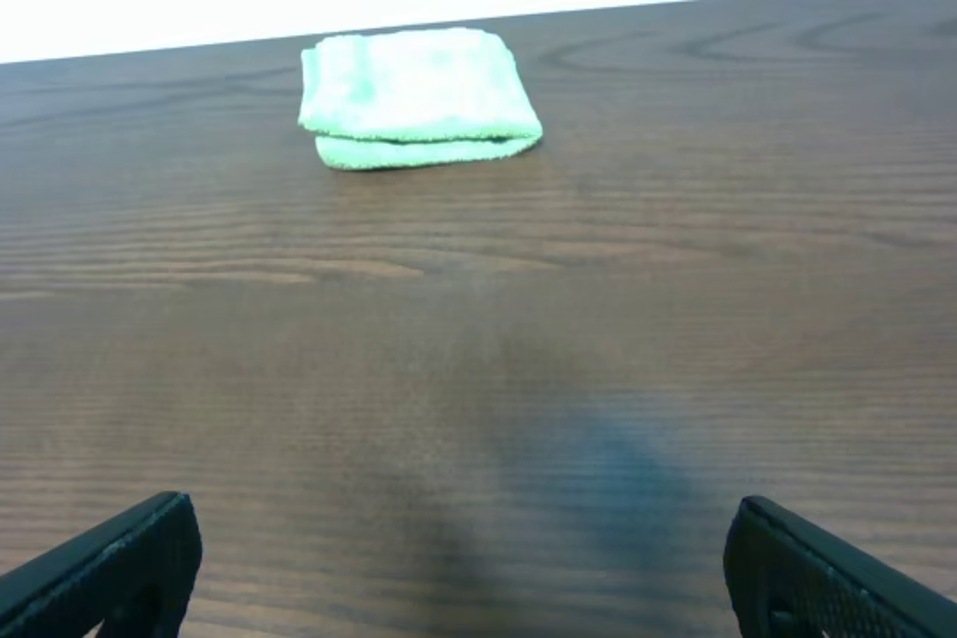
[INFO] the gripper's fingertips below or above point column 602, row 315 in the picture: below
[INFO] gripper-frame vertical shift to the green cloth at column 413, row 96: up: 0.038 meters
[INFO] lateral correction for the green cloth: left
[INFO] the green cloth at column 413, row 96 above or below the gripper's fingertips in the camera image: above
